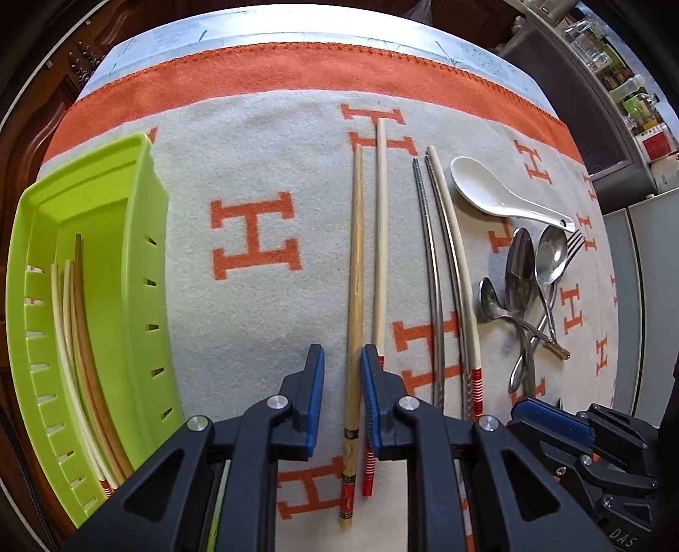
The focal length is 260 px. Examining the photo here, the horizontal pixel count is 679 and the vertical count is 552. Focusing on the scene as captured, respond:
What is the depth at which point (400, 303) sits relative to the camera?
13.9cm

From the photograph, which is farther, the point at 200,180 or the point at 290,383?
the point at 200,180

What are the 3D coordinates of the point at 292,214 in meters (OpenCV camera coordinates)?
(-0.024, -0.039, 0.133)

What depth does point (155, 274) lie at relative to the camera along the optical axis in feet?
0.34

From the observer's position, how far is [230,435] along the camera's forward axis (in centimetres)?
6.6

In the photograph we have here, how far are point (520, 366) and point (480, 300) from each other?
0.237 ft

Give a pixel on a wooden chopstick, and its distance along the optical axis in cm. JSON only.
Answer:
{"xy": [355, 272], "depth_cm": 13.5}

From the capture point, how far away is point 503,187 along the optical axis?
157 mm

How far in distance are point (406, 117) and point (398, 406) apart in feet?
0.60

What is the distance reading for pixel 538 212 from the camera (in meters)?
0.15

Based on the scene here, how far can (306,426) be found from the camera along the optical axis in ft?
0.24

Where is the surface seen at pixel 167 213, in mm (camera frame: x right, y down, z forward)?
(-96, -42, 120)

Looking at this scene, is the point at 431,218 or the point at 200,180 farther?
the point at 431,218

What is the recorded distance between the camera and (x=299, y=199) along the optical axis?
0.14m

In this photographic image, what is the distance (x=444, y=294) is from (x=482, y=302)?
2.4cm

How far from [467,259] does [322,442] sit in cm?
13.9

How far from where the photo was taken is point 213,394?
116 millimetres

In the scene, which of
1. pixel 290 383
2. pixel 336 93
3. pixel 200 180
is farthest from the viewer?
pixel 336 93
